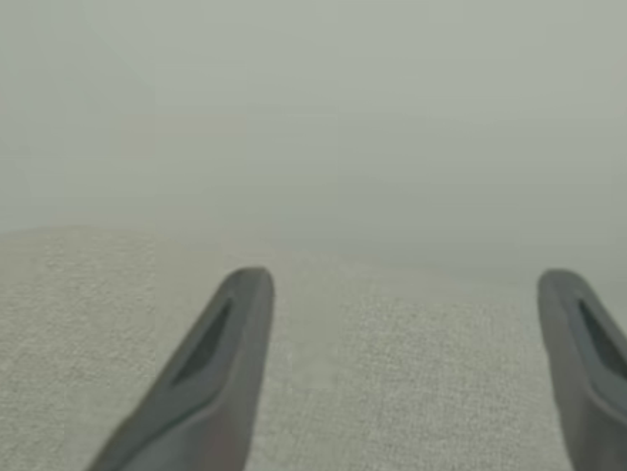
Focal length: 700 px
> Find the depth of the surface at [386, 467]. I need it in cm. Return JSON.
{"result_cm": 28.2}
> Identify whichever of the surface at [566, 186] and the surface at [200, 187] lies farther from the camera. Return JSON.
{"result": "surface at [200, 187]"}
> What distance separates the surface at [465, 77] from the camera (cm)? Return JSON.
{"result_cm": 67.2}
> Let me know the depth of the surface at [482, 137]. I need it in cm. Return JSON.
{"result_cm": 69.1}
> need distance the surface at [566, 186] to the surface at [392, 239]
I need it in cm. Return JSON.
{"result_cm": 19.8}
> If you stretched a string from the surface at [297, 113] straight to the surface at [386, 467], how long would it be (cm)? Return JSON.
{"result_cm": 51.8}
